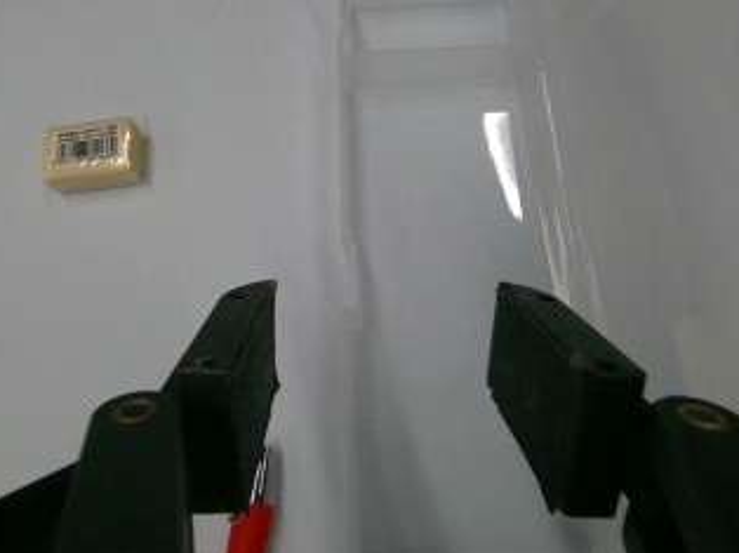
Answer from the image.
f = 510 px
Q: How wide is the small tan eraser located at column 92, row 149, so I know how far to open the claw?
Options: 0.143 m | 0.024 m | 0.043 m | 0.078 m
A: 0.024 m
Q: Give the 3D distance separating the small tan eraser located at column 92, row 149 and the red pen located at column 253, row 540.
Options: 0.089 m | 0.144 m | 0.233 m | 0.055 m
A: 0.144 m
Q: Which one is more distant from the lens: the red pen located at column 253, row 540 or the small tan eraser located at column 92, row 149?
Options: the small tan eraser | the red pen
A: the small tan eraser
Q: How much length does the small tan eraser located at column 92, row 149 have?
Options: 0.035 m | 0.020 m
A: 0.035 m
